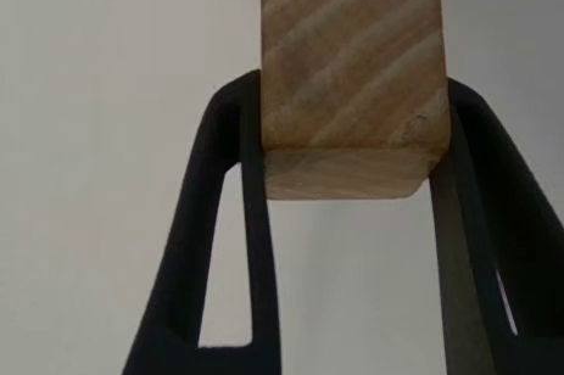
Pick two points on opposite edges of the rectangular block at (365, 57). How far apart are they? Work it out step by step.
Real span ≈ 2.5 cm
Edges: (262, 57), (444, 57)
Span in pixels = 444 - 262 = 182 px
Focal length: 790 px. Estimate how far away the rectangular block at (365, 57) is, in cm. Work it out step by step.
Depth = focal length · real span / span in pixels = 790 · 2.5 / 182 = 10.9 cm
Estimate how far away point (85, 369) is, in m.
0.311
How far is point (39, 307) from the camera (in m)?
0.295
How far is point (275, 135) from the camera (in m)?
0.106
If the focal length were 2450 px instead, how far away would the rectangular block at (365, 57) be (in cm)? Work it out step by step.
Depth = focal length · real span / span in pixels = 2450 · 2.5 / 182 = 33.7 cm
